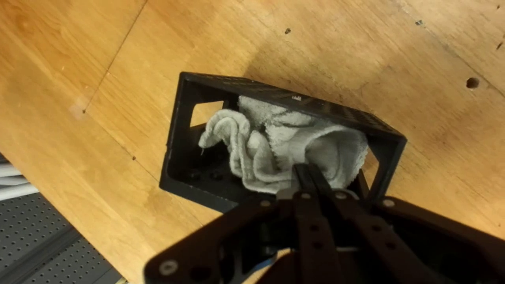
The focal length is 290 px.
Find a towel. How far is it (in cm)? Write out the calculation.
Location: (284, 146)
Endpoints: (204, 130), (357, 174)
Size in the image = √((357 - 204)² + (174 - 130)²) = 159 px
Real size ≈ 11.3 cm
Depth = focal length · real size / size in the image = 290 · 11.3 / 159 = 20.6 cm
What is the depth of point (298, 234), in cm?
9.4
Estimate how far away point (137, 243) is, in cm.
37.9
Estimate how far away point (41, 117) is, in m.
0.38
